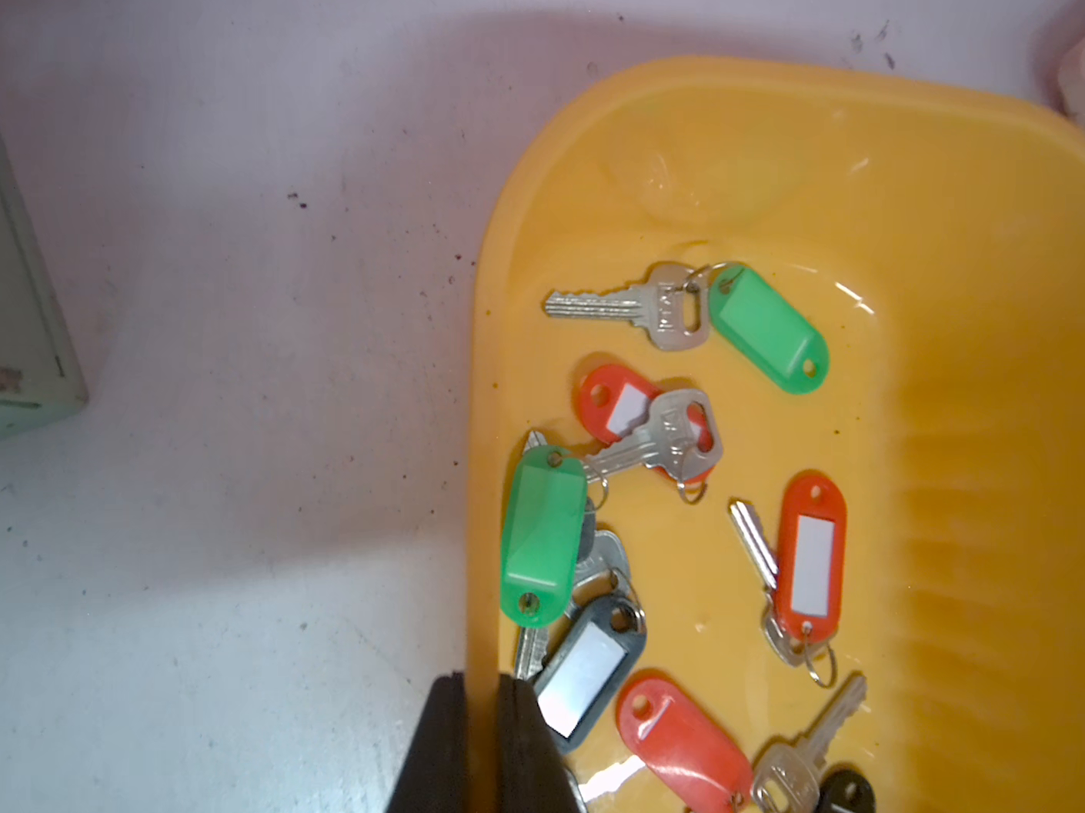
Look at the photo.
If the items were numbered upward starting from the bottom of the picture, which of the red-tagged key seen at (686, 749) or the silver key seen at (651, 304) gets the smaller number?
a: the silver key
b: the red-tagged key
b
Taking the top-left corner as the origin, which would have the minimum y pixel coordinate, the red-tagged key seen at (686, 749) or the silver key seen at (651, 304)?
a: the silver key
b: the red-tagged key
a
